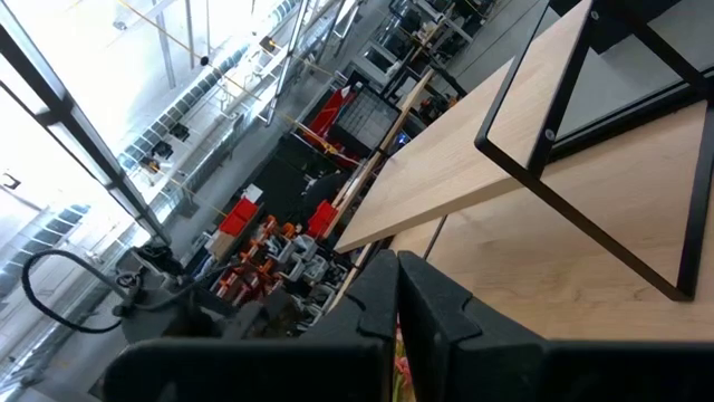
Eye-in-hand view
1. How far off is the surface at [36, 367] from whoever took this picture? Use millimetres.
approx. 3298 mm
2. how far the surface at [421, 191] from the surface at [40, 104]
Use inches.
approx. 83.6 in
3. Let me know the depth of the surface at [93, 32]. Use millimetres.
approx. 2348 mm
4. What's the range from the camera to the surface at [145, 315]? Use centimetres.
approx. 38.4 cm
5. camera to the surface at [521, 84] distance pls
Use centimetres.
approx. 30.7 cm
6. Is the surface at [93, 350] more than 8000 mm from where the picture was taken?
no
